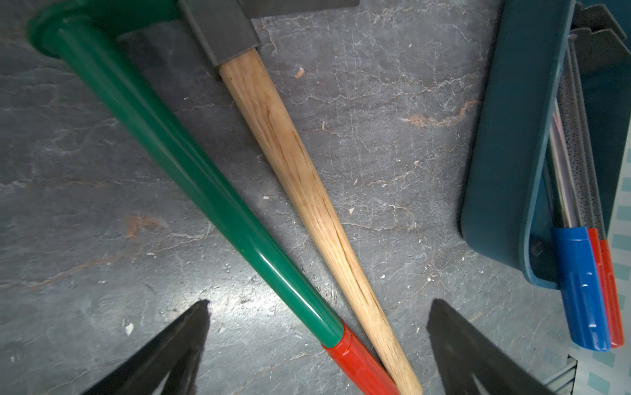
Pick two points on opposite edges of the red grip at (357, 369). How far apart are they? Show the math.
True size: about 2.5 cm
Edge pixels: (349, 377), (373, 357)
Size in the image = sqrt((373 - 349)^2 + (377 - 357)^2) = 31 px
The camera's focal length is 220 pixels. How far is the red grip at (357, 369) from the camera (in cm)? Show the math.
Depth = focal length * true size / size in the image = 220 * 2.5 / 31 = 17.7 cm
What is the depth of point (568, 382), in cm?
50.9
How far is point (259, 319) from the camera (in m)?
0.166
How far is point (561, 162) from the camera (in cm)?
23.2
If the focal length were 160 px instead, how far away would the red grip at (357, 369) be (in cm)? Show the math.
Depth = focal length * true size / size in the image = 160 * 2.5 / 31 = 12.9 cm
